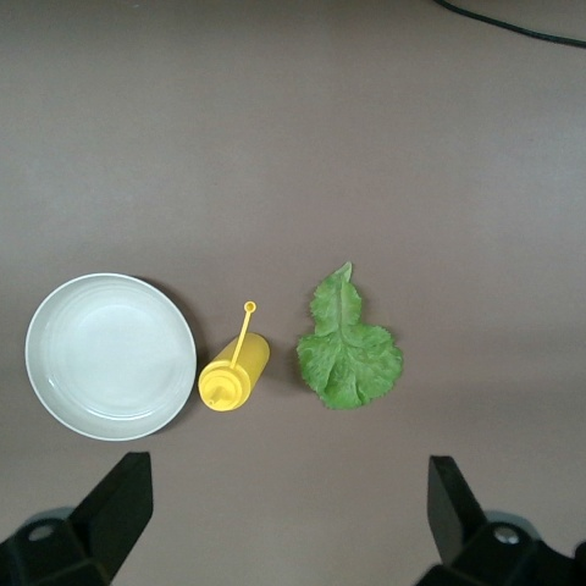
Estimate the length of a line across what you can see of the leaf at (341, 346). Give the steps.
Actual span ≈ 13.7 cm
Opposite edges: (314, 298), (372, 399)
Span in pixels = √((372 - 314)² + (399 - 298)²) = 116 px
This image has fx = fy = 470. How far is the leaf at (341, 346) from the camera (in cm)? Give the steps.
Depth = focal length · actual span / span in pixels = 470 · 13.7 / 116 = 55.5 cm
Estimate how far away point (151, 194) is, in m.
0.54
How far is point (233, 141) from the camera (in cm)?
53.5
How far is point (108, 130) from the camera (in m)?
0.53
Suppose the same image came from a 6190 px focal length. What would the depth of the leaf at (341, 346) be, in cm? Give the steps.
Depth = focal length · actual span / span in pixels = 6190 · 13.7 / 116 = 731.1 cm
